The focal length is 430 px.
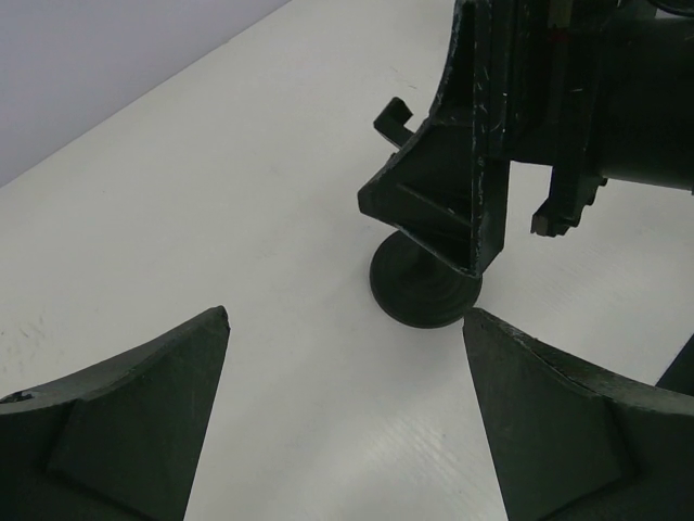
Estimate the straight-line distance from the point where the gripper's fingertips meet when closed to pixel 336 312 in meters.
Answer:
0.283

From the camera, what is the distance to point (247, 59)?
0.622 metres

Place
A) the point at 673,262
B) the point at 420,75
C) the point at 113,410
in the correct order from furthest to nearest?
1. the point at 420,75
2. the point at 673,262
3. the point at 113,410

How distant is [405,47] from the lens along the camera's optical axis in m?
0.602

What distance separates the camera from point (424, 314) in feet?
1.345

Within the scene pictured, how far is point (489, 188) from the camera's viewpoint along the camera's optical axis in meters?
0.160

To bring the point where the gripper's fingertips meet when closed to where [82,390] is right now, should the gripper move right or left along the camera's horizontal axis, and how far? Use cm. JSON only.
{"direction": "left", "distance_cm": 4.8}

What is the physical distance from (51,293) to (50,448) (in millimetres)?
505

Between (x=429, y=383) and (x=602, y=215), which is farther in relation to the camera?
(x=602, y=215)

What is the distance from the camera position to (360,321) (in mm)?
424

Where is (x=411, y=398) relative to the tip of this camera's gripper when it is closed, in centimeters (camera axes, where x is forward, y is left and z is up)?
(23.7, -5.8, -10.2)

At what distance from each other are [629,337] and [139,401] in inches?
17.00

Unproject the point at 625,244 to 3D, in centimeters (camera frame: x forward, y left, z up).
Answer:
(43.4, -28.4, 2.3)

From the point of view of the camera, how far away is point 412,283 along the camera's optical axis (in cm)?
42.3

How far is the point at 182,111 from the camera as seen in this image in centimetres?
58.7

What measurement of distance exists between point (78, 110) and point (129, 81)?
0.077 metres

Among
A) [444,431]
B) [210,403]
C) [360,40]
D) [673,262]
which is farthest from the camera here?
[360,40]

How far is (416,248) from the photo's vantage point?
439mm

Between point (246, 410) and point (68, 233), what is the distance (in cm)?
32.1

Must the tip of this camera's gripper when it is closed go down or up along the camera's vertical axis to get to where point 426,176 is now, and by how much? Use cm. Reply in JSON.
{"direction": "up", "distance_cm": 5.6}

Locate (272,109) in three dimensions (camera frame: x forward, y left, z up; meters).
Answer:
(0.571, 0.104, 0.213)

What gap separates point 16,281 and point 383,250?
0.423 m

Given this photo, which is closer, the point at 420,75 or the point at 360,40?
the point at 420,75

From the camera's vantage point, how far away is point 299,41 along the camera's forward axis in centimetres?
62.9

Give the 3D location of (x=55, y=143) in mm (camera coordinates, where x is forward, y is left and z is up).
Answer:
(567, 396, 166)

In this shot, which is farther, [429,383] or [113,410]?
[429,383]

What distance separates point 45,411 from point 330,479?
1.121 ft
